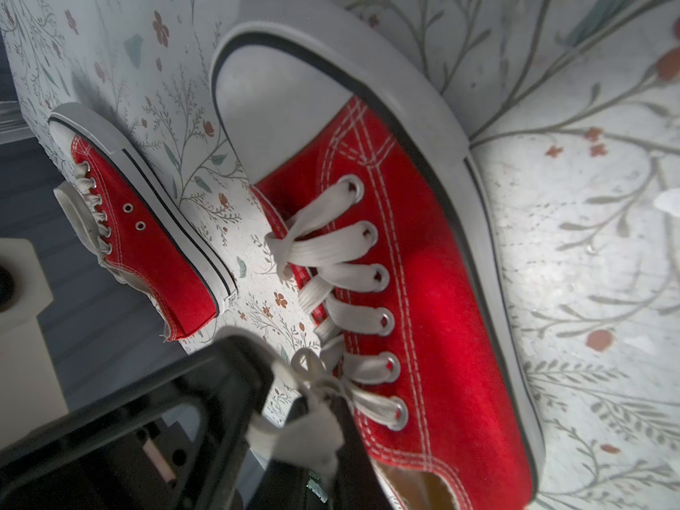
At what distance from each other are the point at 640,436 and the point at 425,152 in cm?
14.7

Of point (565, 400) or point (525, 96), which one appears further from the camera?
point (565, 400)

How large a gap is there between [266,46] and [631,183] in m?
0.121

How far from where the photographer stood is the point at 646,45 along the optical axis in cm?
7.8

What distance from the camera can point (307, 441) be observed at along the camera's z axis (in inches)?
2.83

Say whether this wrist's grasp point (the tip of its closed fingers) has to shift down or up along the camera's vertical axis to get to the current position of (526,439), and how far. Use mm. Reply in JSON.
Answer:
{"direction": "down", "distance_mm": 25}

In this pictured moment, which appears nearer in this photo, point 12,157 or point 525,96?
point 525,96

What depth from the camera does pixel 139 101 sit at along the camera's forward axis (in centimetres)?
23.0

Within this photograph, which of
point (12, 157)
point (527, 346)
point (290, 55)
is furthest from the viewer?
point (12, 157)

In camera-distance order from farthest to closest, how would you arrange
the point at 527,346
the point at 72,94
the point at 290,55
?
the point at 72,94
the point at 527,346
the point at 290,55

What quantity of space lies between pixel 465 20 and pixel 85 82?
0.358 meters

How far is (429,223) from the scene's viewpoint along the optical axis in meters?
0.099

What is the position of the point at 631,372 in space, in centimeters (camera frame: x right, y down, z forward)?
(11.4, 4.3, 12.0)

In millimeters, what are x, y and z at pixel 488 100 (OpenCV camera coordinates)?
(51, -50, 102)

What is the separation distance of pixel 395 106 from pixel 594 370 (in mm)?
131

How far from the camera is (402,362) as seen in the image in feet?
0.356

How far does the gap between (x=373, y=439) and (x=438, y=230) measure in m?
0.063

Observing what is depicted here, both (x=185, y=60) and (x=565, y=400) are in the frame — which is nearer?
(x=565, y=400)

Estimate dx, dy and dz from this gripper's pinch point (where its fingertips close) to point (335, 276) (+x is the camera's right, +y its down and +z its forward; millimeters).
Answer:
(3, -42, 12)

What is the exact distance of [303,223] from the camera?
10.8cm

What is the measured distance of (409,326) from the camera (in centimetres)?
10.8

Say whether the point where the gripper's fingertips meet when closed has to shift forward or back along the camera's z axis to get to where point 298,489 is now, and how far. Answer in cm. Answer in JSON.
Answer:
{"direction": "back", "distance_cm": 3.7}

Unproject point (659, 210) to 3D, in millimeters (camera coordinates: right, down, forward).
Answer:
(97, -13, 93)

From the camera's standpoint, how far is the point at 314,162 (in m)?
0.103

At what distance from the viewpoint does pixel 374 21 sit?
0.108 meters

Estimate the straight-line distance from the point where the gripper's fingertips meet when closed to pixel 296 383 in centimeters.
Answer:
1.3

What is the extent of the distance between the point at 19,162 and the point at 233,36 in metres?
0.686
